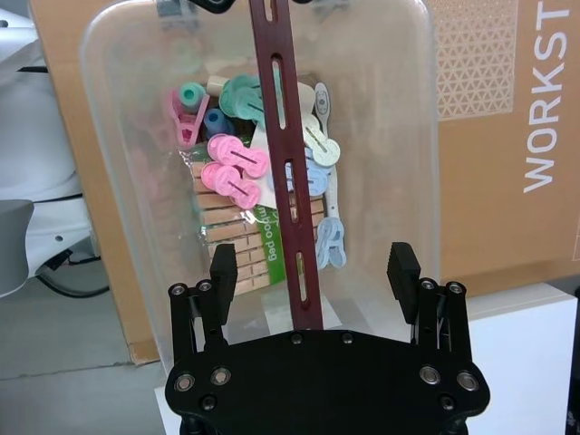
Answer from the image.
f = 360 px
(1) How far from point (466, 19) is point (416, 375) (millimeters)? Roughly is fine. Digits only.
Solution: 381
(2) How far off is point (538, 391) from whoever took this picture (millimeters)? Roughly is fine. Digits only.
Solution: 460
(3) 200 millimeters — is point (359, 364) closer than that to the camera?
Solution: Yes
(4) Depth reading at point (95, 295) (millimeters)? Roughly is fine. Digits only.
Solution: 877
(5) How far does point (359, 364) sit from point (502, 101) (millimeters)? Roughly is fine. Digits only.
Solution: 388
(6) Estimate how far from the lens point (416, 375) is. Measure in millimeters. Roughly is fine. Digits only.
Solution: 109
(7) Point (466, 19) is how far from the camera (millimeters)? Roughly is fine. Digits only.
Solution: 358
